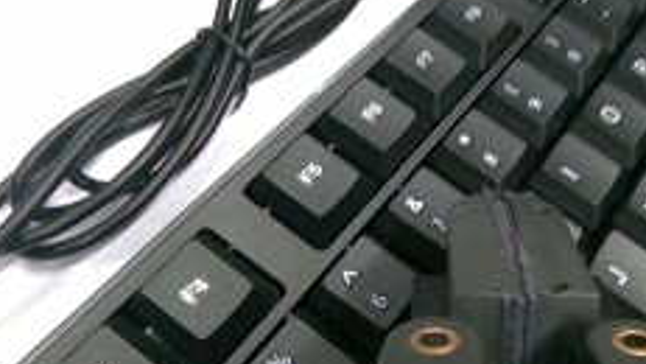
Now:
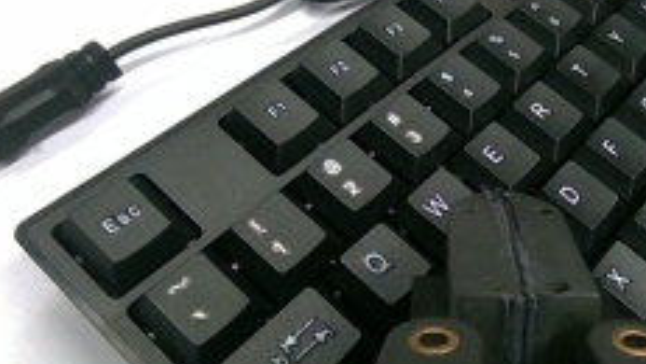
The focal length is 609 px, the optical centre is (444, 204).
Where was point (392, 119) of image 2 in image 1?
out of view
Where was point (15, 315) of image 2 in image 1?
out of view
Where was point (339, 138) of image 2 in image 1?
out of view
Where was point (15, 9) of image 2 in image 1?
out of view
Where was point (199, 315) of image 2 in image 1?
out of view
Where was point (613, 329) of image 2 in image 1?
on the gripper
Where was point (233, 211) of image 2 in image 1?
out of view
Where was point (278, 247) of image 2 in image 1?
out of view
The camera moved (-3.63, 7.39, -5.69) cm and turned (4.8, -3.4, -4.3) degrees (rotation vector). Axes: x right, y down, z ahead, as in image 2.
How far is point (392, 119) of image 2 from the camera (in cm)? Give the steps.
In image 1: out of view, so can't triangulate
Depth ≈ 13.6 cm
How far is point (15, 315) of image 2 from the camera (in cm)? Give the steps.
In image 1: out of view, so can't triangulate
Depth ≈ 12.0 cm
